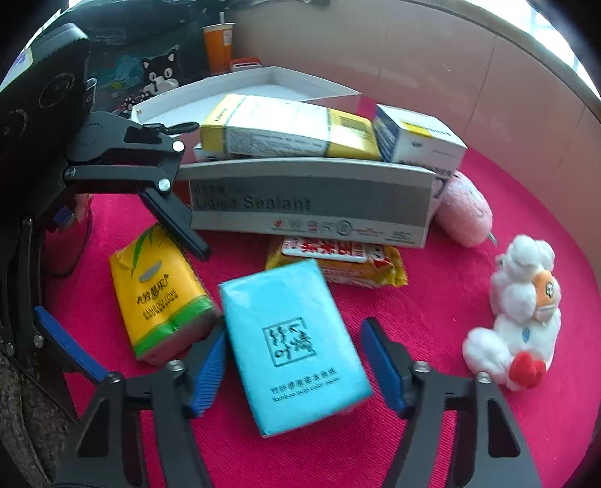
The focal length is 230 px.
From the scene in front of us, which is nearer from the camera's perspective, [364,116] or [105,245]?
[105,245]

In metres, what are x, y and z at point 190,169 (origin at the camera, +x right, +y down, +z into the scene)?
(-0.065, -0.054, 0.121)

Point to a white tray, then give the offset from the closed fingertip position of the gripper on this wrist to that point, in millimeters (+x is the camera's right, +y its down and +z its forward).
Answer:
(240,86), offset (-116, -389, 236)

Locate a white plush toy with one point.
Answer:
[522, 315]

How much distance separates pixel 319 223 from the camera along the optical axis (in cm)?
12.3

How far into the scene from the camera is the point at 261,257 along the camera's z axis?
145 mm

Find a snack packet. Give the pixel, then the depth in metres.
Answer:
[338, 259], 0.119 metres

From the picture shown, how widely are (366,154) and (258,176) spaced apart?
2.50 inches

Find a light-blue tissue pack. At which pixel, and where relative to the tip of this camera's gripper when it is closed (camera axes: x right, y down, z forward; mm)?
(297, 345), offset (-1, 0, -37)

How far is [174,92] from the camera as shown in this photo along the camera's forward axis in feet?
0.968

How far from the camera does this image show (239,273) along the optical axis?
0.454 feet

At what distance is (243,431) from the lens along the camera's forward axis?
0.287 feet

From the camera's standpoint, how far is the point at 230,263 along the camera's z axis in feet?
0.466

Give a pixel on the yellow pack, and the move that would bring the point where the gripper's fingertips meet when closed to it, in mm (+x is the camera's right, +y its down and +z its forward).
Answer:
(158,297), offset (-71, -17, -28)

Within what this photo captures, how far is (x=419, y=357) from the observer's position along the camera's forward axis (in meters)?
0.110

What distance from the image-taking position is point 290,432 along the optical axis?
8.9cm

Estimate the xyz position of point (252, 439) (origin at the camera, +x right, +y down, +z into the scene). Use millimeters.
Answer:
(-22, 88, 86)

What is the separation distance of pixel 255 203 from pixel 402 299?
0.346 ft

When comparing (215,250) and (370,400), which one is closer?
(370,400)

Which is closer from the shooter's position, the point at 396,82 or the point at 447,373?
the point at 447,373

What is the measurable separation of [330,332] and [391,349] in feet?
0.091

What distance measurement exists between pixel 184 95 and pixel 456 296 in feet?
1.630

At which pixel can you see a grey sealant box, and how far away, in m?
[308,203], 0.119 m
